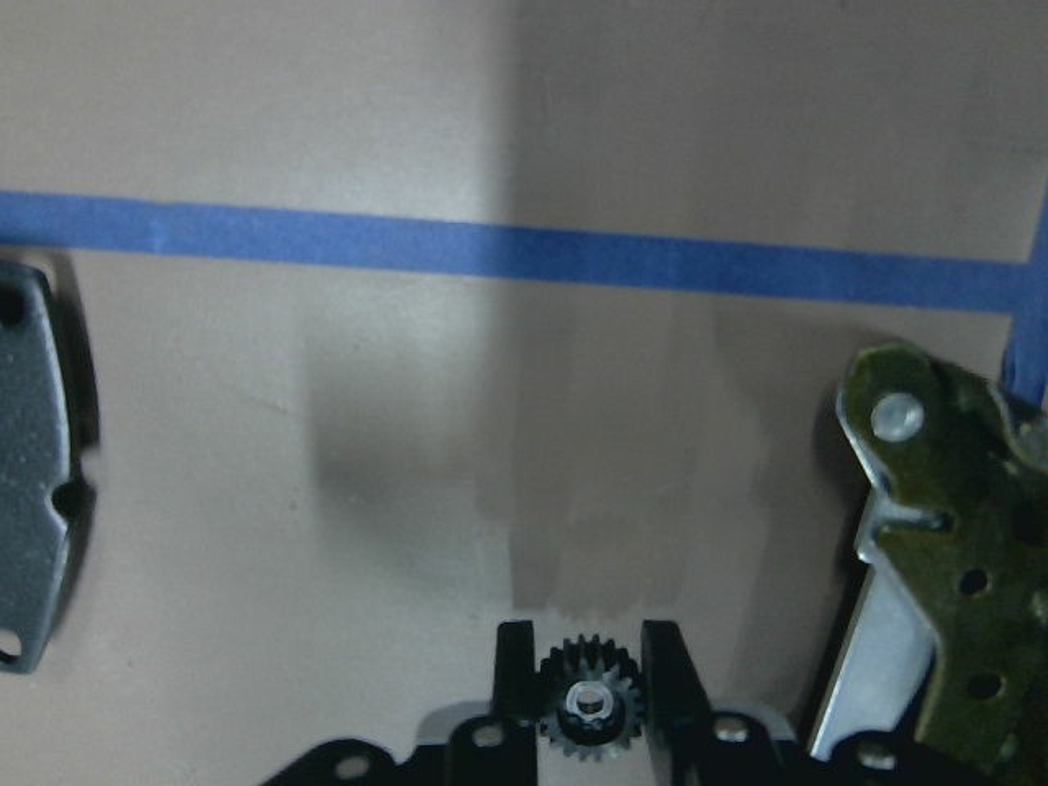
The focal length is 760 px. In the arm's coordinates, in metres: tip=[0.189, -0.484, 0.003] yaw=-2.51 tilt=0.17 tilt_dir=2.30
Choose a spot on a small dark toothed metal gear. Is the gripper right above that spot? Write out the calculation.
Small dark toothed metal gear: at (591, 678)
Going straight down, the gripper lands at: (587, 668)
Gap right in the picture ≈ 0.000 m
Gap up in the picture ≈ 0.008 m
Picture right, in the arm's axes = (cos(yaw), sin(yaw)) = (cos(-2.51), sin(-2.51)) = (-0.807, -0.590)
Picture up, in the arm's axes = (-sin(yaw), cos(yaw)) = (0.590, -0.807)
Move = gap right × picture right + gap up × picture up = 0.000 × (-0.807, -0.590) + 0.008 × (0.590, -0.807) = (0.005, -0.006) m
Target = tip + move = (0.189, -0.484) + (0.005, -0.006) = (0.194, -0.490) m
Length of the move = √(0.005² + (-0.006)²) = 0.008 m
Lined up (within 0.02 m)? 0.008 < 0.02, so yes
